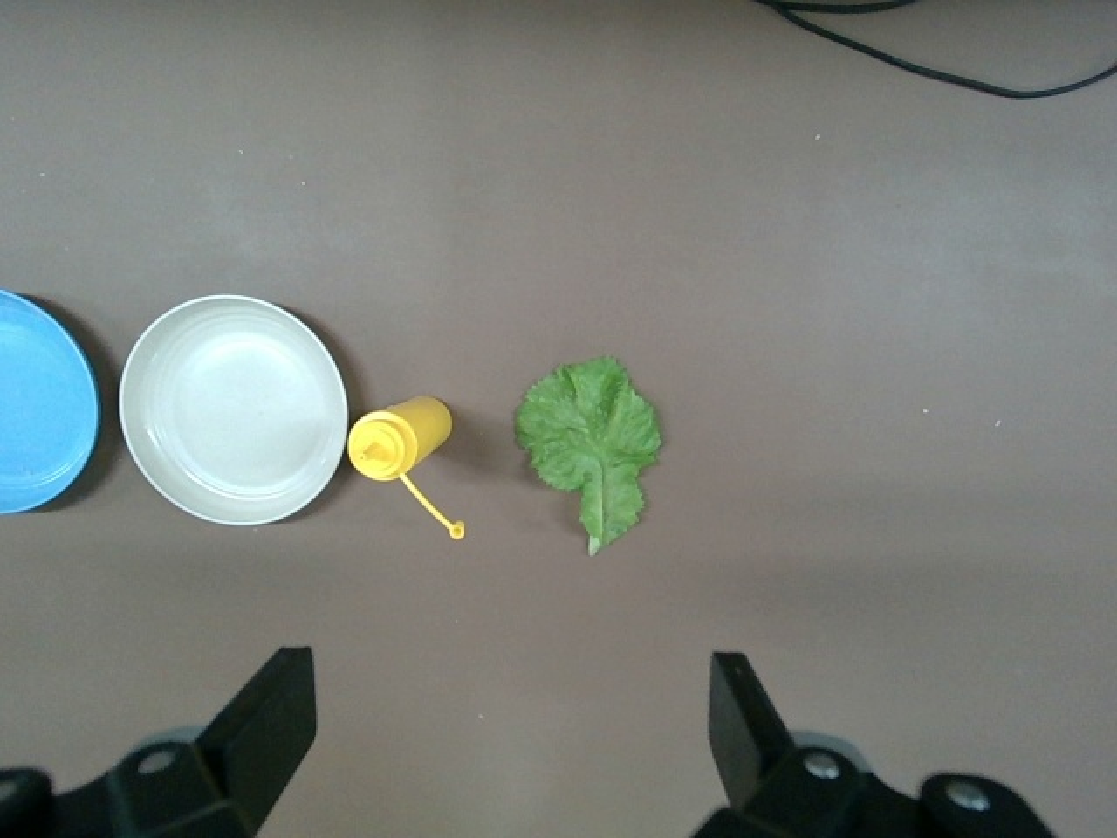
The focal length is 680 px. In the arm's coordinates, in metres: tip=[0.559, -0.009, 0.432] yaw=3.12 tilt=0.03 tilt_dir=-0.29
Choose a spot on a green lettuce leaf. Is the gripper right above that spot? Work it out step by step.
Green lettuce leaf: pixel (587, 428)
Going straight down, the gripper lands at: (561, 439)
Offset right in the picture: about 0.023 m
Offset up in the picture: about 0.009 m
Picture right, in the arm's axes = (cos(yaw), sin(yaw)) = (cos(3.12), sin(3.12)) = (-1.000, 0.022)
Picture up, in the arm's axes = (-sin(yaw), cos(yaw)) = (-0.022, -1.000)
Move = offset right * picture right + offset up * picture up = 0.023 * (-1.000, 0.022) + 0.009 * (-0.022, -1.000) = (-0.023, -0.008) m
Target = tip + move = (0.559, -0.009) + (-0.023, -0.008) = (0.536, -0.017) m
Length of the move = sqrt((-0.023)^2 + (-0.008)^2) = 0.024 m
Lined up (within 0.02 m)? 0.024 >= 0.02, so no
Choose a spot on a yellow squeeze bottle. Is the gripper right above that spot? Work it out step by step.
Yellow squeeze bottle: pixel (393, 437)
Going straight down, the gripper lands at: (561, 439)
Offset right in the picture: about -0.106 m
Offset up in the picture: about 0.020 m
Picture right, in the arm's axes = (cos(yaw), sin(yaw)) = (cos(3.12), sin(3.12)) = (-1.000, 0.022)
Picture up, in the arm's axes = (-sin(yaw), cos(yaw)) = (-0.022, -1.000)
Move = offset right * picture right + offset up * picture up = -0.106 * (-1.000, 0.022) + 0.020 * (-0.022, -1.000) = (0.106, -0.022) m
Target = tip + move = (0.559, -0.009) + (0.106, -0.022) = (0.665, -0.031) m
Length of the move = sqrt(0.106^2 + (-0.022)^2) = 0.108 m
Lined up (within 0.02 m)? 0.108 >= 0.02, so no
